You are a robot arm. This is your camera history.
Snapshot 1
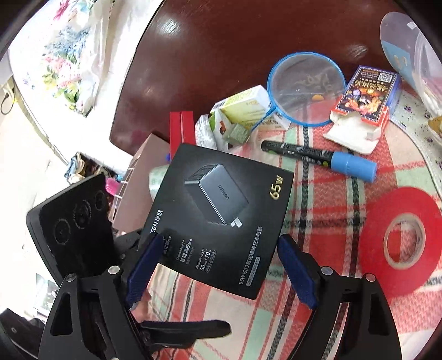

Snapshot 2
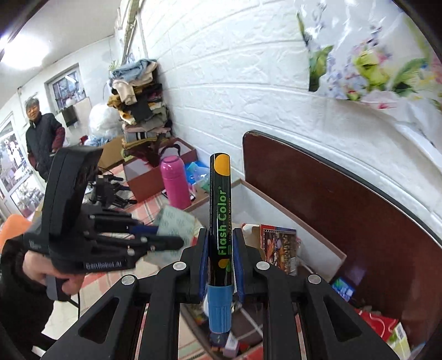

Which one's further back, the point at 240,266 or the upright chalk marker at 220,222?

The upright chalk marker at 220,222.

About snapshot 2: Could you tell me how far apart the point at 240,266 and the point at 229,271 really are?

Roughly 3.0 centimetres.

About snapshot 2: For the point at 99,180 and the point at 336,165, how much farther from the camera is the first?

Roughly 31.5 centimetres.

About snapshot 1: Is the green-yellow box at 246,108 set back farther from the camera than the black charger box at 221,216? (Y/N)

Y.

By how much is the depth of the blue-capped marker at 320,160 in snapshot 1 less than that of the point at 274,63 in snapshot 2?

6.8 centimetres.

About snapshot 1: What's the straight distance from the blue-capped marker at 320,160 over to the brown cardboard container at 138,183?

Roughly 38.0 centimetres.

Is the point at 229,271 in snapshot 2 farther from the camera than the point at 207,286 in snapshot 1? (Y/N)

N.

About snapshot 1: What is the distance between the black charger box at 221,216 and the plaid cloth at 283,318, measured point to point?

Roughly 10.7 centimetres.

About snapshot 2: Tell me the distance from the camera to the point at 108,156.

Roughly 94.5 centimetres.

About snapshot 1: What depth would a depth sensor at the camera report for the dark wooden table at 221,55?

Roughly 18.5 centimetres.

